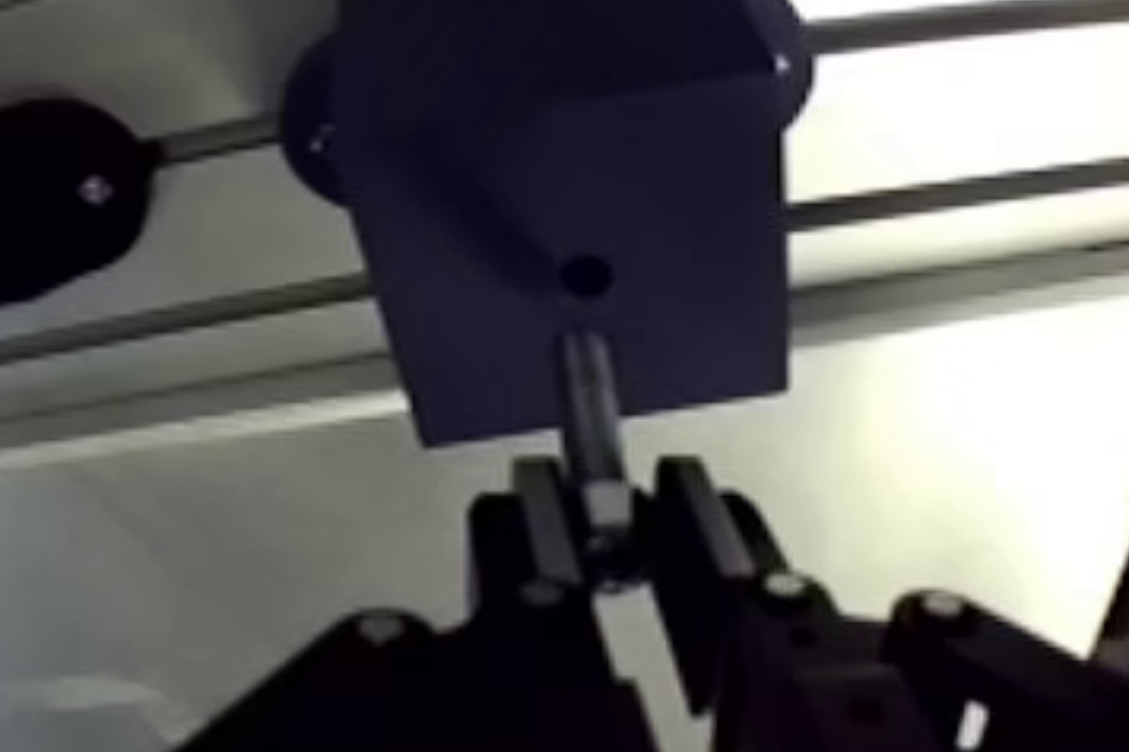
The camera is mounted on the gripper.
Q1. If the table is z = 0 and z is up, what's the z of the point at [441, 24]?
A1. About 3.6 cm.

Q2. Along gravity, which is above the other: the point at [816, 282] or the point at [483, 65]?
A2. The point at [483, 65].

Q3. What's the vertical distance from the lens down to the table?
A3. About 24.1 cm.

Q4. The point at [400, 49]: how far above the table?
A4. About 4.3 cm.

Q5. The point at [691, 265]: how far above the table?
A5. About 6.8 cm.

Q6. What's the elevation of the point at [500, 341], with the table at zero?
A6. About 6.8 cm.

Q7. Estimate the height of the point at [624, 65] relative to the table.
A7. About 6.1 cm.

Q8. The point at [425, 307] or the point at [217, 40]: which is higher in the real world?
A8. The point at [425, 307].

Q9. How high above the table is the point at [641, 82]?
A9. About 6.7 cm.

